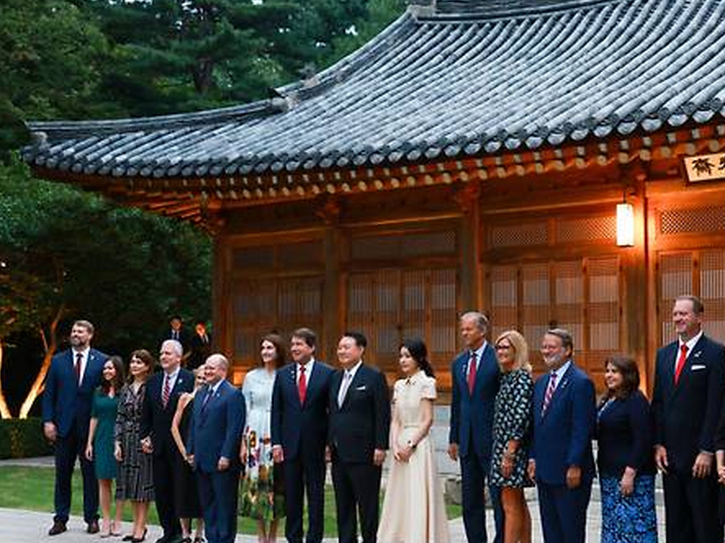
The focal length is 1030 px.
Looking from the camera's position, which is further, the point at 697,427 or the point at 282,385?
the point at 282,385

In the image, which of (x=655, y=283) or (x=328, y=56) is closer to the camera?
(x=655, y=283)

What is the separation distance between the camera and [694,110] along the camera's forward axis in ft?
33.6

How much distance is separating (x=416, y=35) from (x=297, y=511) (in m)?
12.3

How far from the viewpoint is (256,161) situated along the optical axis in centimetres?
1301

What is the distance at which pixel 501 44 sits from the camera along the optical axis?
17423mm

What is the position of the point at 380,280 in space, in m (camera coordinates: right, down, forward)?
(0.25, 0.12, 14.09)

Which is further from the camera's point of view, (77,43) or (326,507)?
(77,43)

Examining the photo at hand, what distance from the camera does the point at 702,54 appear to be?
1351 cm

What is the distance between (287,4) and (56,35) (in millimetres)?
9198

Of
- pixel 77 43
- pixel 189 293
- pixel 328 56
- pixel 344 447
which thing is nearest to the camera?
pixel 344 447

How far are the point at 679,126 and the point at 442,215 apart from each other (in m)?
4.02

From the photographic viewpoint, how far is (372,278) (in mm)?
14159

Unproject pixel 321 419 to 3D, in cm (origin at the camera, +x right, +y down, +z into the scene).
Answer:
(-34, 125, 868)

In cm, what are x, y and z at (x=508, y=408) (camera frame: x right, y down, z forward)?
(107, 100, 750)

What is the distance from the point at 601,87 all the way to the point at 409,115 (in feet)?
8.54

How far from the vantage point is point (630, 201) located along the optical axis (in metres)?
12.2

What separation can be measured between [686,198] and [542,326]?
2.36 m

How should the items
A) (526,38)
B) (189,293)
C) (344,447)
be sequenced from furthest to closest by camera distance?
(189,293) → (526,38) → (344,447)

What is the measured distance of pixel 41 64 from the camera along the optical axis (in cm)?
2703

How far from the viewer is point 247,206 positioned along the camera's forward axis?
15191 millimetres

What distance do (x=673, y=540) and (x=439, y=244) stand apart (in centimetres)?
722

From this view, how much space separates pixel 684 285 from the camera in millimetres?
11978
